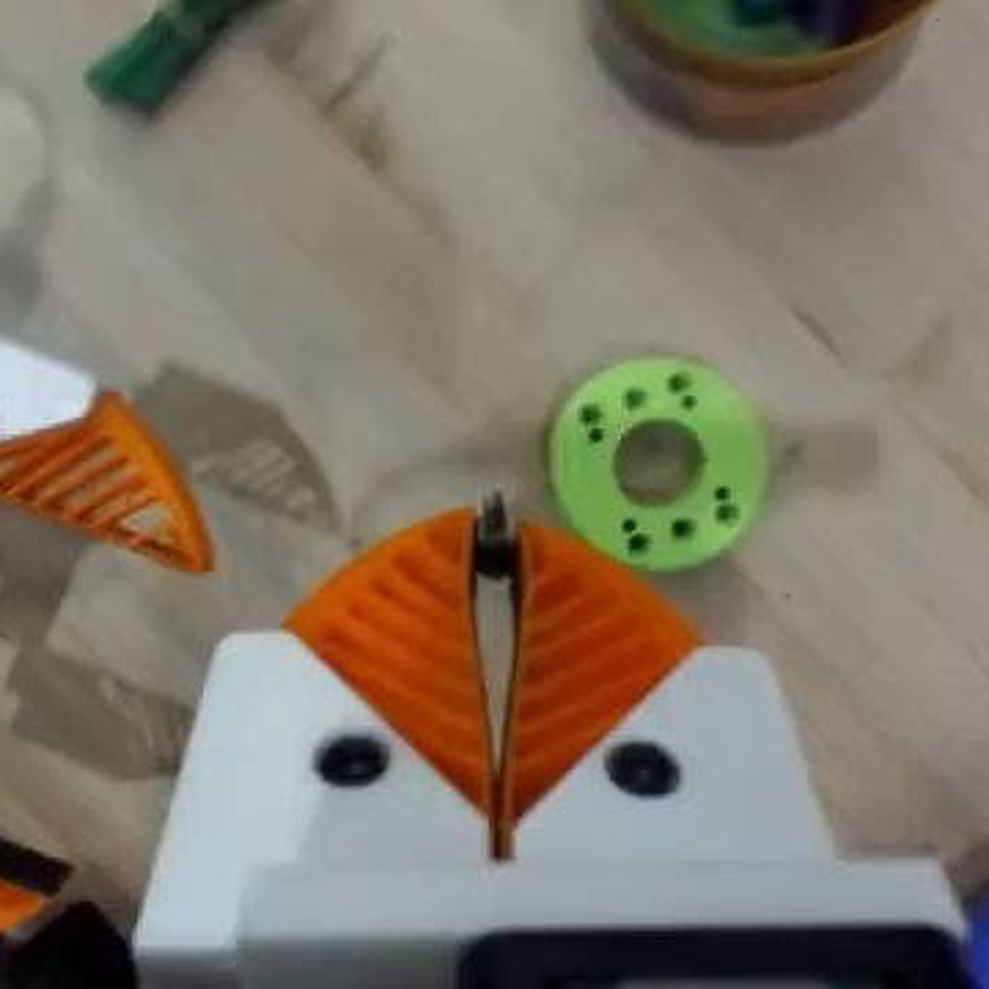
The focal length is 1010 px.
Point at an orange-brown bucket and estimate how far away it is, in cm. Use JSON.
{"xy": [740, 94], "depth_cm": 41.6}
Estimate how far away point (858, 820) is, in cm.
44.2
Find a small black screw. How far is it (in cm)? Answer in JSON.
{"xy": [641, 767], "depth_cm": 14.2}
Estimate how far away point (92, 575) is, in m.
0.445
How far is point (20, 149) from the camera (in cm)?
43.2
